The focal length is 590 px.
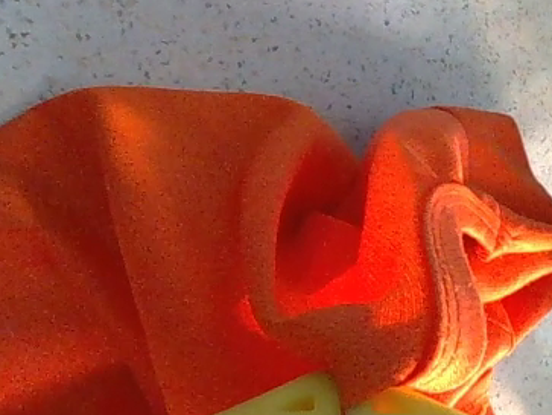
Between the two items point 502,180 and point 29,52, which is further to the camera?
point 502,180

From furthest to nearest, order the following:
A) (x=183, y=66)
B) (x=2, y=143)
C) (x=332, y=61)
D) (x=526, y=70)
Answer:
(x=526, y=70) → (x=332, y=61) → (x=183, y=66) → (x=2, y=143)

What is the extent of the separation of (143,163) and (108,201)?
1.8 centimetres

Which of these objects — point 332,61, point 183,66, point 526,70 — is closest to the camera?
point 183,66

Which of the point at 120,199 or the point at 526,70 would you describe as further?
the point at 526,70

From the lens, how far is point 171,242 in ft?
0.685

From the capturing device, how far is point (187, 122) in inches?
8.97

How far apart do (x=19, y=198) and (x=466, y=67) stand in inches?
10.52

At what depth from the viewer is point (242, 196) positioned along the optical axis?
0.744 ft

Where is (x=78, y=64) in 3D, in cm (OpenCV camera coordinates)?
(-7.2, -5.3, 22.4)

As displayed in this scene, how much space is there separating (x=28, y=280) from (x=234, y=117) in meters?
0.096

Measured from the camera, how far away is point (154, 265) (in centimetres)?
20.6

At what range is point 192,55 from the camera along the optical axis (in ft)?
0.820

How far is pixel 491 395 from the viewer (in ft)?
1.296

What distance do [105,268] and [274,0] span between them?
142 millimetres

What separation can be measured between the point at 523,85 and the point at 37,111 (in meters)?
0.321

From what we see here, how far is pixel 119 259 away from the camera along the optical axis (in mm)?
217

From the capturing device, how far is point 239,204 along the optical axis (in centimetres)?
22.6

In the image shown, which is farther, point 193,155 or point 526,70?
point 526,70

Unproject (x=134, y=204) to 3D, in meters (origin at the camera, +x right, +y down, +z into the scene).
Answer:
(-0.048, -0.001, 0.208)

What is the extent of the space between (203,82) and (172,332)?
107 mm

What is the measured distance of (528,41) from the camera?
0.398m

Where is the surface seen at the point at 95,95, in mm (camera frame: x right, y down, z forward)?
(-62, -39, 211)
